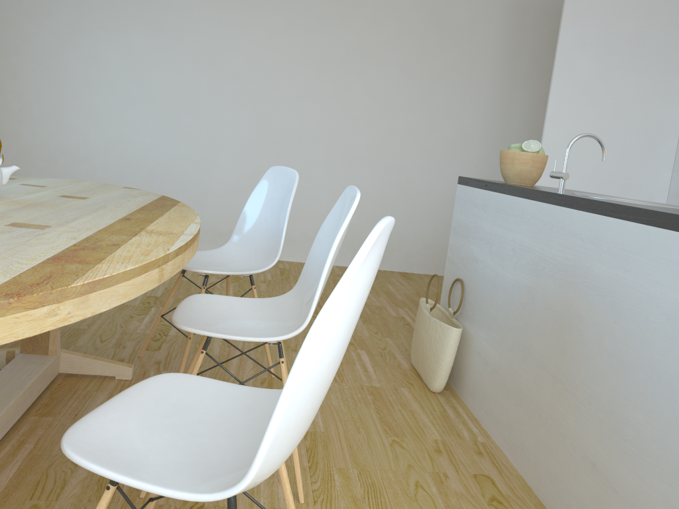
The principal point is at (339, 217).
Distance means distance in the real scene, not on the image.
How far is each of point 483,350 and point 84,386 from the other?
1560mm

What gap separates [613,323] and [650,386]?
0.67 ft

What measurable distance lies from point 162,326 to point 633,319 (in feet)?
7.45

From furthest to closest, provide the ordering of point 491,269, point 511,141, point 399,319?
point 511,141
point 399,319
point 491,269

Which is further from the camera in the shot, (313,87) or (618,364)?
(313,87)

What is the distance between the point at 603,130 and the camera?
12.8ft

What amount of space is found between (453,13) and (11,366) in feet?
14.0

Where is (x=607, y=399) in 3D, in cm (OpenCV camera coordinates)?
(71, 48, 156)

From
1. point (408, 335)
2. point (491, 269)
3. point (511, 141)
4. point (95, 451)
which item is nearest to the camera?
point (95, 451)

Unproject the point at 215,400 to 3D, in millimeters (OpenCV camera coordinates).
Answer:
(-256, 379, 1214)

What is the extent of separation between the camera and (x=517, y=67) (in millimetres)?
5148

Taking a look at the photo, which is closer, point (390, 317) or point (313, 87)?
point (390, 317)

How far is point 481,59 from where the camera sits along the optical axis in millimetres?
5097

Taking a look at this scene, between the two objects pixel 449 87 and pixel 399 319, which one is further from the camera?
pixel 449 87

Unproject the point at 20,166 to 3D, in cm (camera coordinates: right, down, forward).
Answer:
(-256, -41, 472)

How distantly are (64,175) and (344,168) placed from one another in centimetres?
230

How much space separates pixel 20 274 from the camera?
3.28 feet

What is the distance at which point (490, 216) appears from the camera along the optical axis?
8.06ft

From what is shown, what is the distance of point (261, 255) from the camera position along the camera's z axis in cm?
257

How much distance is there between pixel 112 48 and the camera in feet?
15.4

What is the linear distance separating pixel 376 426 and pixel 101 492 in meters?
0.99

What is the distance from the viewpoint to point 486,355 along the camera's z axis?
2345 millimetres

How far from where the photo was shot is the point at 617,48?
383cm
